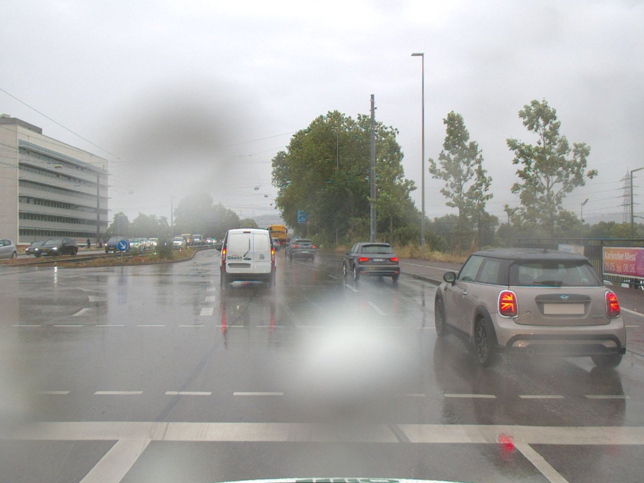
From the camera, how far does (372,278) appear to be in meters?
22.9

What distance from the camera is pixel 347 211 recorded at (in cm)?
6405

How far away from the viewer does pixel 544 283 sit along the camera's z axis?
748cm

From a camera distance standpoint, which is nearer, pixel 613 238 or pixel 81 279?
pixel 613 238

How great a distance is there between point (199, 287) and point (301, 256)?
23708mm

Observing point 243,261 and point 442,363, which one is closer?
point 442,363

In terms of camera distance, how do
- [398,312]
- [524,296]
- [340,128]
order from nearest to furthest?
[524,296] → [398,312] → [340,128]

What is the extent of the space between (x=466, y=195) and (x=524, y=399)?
3070cm

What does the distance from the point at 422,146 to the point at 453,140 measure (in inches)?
152

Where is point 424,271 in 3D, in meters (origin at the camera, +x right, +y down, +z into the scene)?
(4.39, 1.22, 28.06)

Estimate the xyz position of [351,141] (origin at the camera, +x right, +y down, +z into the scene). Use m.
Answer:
(3.02, -9.91, 67.22)

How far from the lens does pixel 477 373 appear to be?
7.58 m

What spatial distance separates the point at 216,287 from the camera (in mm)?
19477

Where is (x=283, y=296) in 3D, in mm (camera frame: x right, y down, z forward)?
(-1059, 1425, 17861)

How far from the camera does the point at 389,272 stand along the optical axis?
23.3 metres

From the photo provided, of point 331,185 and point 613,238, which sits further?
point 331,185

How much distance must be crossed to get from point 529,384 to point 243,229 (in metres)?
13.6

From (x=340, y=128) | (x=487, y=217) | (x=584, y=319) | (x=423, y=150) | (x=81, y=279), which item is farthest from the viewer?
(x=340, y=128)

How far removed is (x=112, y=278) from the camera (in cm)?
3397

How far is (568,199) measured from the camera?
1037 inches

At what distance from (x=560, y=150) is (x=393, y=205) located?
83.0 feet

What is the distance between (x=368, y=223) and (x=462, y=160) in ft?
74.5

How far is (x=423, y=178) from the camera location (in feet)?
132
